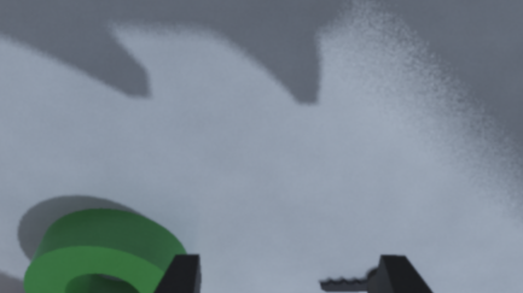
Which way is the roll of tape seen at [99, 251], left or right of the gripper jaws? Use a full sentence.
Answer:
The roll of tape seen at [99, 251] is positioned to the gripper's left.
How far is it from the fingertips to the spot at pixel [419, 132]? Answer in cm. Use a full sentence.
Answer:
Measured from the fingertips, the spot at pixel [419, 132] is 7.0 cm away.
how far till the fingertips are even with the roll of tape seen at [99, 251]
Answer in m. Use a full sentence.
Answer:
Moving straight along its axis, the tool tip reaches the level of the roll of tape seen at [99, 251] after 0.038 m.
